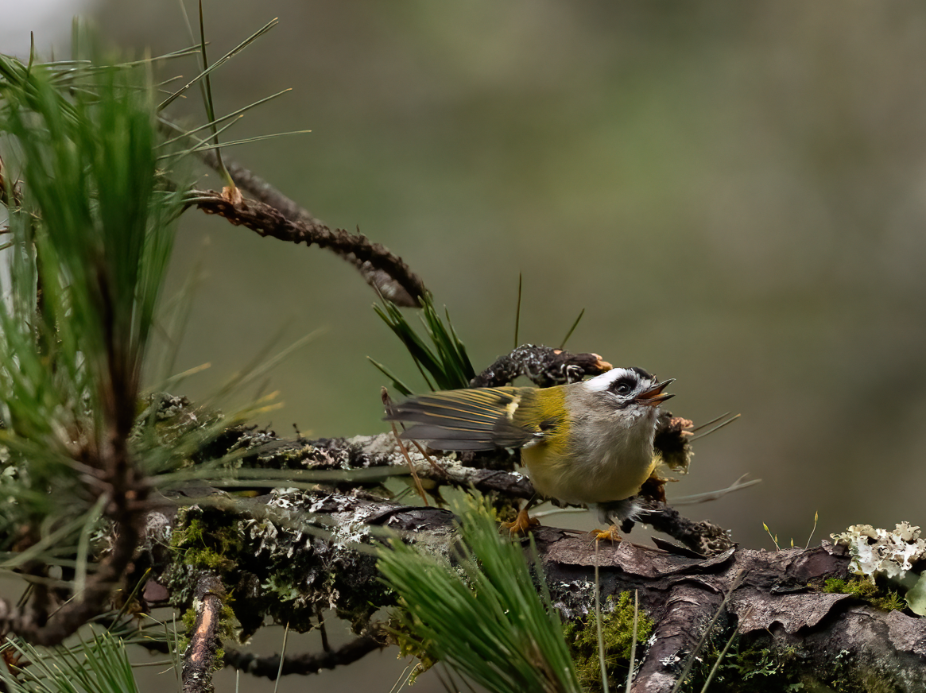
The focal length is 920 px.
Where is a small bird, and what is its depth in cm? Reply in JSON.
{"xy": [555, 431], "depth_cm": 27.7}
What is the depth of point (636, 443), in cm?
26.5
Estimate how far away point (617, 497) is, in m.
0.27
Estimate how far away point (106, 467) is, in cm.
15.6
